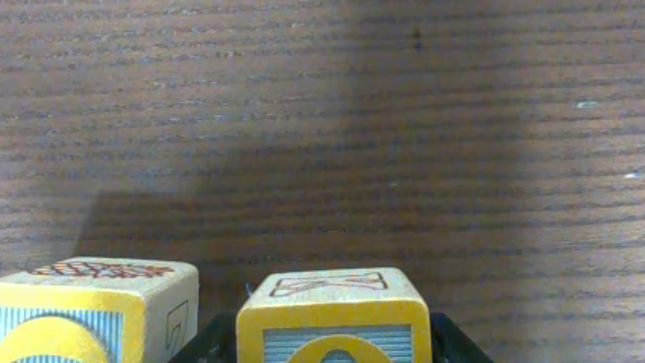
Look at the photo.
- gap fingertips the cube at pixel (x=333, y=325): 23 mm
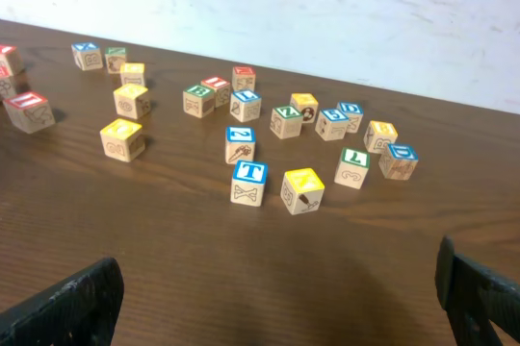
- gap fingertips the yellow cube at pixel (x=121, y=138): 266 mm
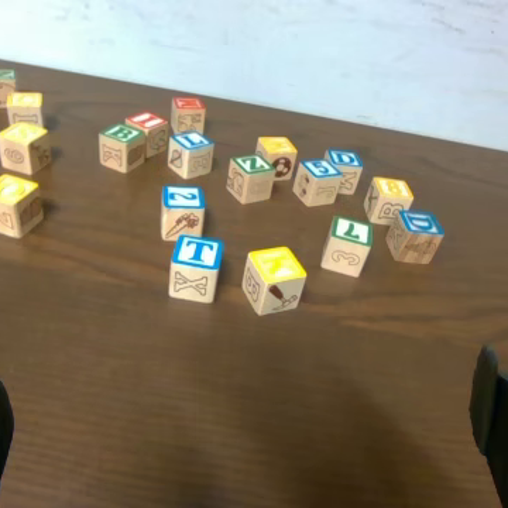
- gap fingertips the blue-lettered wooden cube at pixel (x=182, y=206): 243 mm
